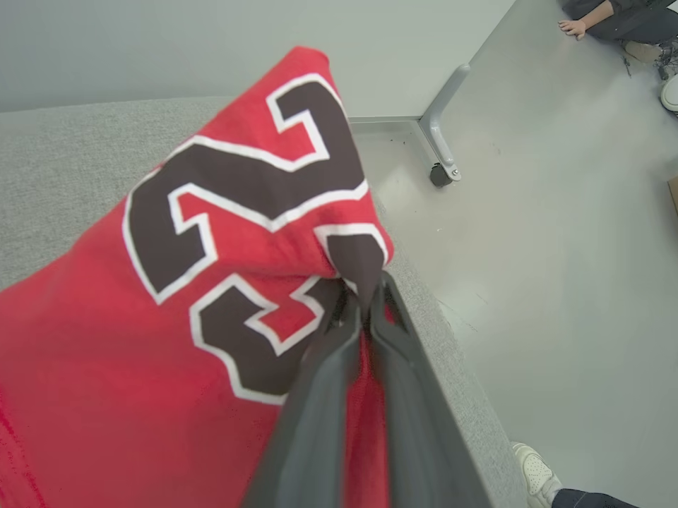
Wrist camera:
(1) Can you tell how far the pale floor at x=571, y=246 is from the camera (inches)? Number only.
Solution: 41.0
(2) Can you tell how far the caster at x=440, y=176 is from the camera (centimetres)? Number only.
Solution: 94.4
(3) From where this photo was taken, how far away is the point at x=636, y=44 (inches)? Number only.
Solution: 71.4
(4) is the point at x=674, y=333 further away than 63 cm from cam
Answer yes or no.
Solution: yes
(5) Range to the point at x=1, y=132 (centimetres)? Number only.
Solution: 24.8
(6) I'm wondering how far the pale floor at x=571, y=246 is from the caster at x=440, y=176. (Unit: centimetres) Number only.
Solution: 48.7
